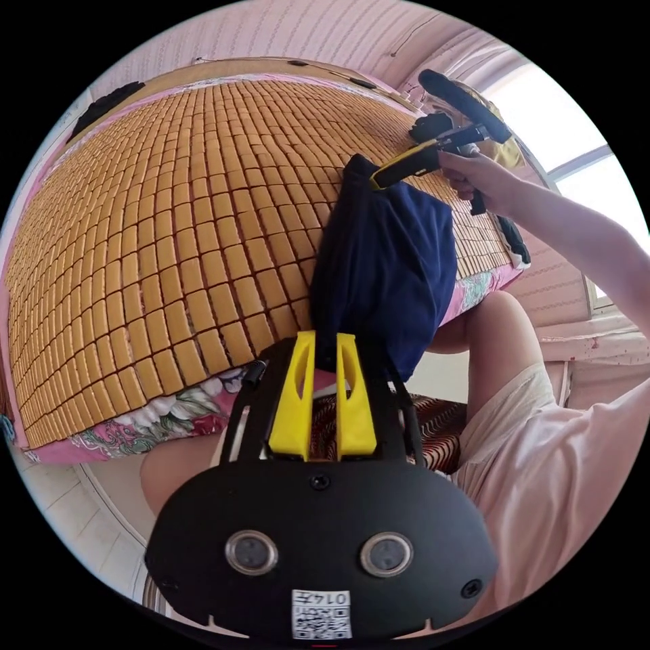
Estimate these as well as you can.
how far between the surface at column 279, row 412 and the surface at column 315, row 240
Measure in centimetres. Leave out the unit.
20.0

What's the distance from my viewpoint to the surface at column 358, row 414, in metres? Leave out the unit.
0.071

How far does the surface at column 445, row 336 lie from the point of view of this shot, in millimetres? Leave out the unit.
496

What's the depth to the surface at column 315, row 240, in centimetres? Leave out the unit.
21.3

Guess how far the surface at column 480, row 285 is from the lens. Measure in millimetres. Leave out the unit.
360

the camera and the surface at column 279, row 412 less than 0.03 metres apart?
No

